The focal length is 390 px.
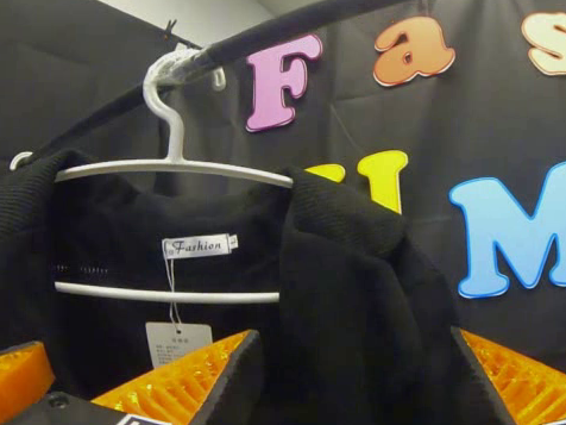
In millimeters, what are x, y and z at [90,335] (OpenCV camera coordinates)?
(-144, 103, 242)

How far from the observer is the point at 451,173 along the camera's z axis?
78.4 centimetres

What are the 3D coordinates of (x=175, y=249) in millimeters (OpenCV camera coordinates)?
(-78, 31, 266)

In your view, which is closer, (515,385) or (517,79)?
(515,385)

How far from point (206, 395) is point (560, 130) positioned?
0.87 m

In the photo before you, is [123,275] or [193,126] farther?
[193,126]

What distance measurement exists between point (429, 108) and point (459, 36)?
0.26 meters

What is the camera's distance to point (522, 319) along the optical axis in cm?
66.3

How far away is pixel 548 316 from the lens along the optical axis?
2.073 ft

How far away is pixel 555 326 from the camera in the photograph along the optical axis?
2.031 ft

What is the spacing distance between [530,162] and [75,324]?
84.1 centimetres

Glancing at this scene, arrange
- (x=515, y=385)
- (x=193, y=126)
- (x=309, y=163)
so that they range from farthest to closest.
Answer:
1. (x=193, y=126)
2. (x=309, y=163)
3. (x=515, y=385)

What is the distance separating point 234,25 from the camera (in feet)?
7.05

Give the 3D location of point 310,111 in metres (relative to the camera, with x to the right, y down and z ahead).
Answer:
(0.072, -0.317, 1.018)

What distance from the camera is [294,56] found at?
107.7 centimetres

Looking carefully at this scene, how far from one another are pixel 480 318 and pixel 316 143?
2.105 feet

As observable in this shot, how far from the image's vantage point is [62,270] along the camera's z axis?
233 mm

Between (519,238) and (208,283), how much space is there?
2.261 ft

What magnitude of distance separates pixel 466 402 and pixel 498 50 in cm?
95.4

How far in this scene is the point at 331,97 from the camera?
99.1 cm

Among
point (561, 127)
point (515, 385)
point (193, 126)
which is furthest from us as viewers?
point (193, 126)

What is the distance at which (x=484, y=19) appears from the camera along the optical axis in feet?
2.56

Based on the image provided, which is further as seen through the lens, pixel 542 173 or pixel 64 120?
pixel 64 120
